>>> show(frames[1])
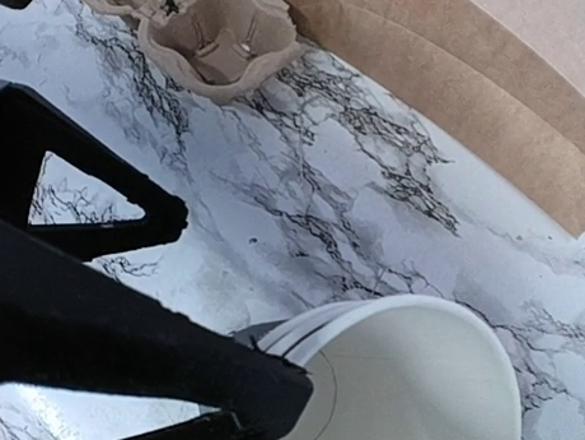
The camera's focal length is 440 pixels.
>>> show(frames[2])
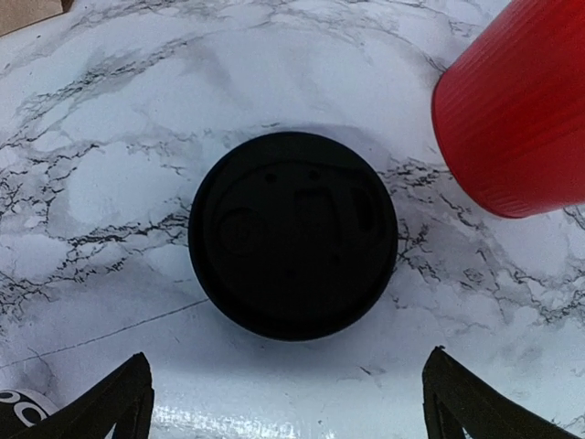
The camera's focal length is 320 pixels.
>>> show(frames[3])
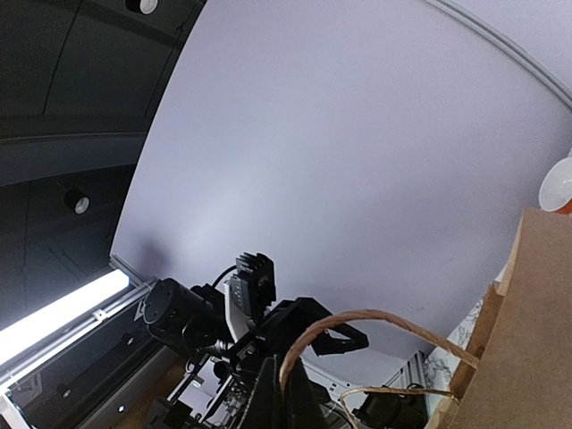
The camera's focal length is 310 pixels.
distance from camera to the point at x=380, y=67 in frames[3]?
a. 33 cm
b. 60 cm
b.
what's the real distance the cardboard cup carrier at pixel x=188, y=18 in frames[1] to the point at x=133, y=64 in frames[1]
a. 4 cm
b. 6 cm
b.
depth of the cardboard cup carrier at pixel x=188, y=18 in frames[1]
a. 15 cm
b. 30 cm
b.
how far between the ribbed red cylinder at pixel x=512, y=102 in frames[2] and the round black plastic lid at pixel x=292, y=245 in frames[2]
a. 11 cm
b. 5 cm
a.
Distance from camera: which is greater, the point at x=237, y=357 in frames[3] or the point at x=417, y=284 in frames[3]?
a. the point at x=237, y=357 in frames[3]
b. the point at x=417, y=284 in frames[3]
b.
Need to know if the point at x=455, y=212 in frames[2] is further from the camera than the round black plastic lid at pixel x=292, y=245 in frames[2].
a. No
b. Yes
b.
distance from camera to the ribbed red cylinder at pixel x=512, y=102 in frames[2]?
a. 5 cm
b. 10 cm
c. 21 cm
b.
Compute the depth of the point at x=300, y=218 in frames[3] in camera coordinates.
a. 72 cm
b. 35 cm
a.
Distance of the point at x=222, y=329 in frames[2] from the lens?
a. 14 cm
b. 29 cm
a.
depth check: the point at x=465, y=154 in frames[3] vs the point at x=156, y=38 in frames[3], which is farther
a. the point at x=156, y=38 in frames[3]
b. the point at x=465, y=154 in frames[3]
a.
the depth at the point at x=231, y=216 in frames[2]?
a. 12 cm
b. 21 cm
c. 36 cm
a.
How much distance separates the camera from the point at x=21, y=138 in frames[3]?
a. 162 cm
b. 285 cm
a.
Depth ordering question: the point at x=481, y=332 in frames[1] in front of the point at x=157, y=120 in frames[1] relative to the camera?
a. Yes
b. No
a.
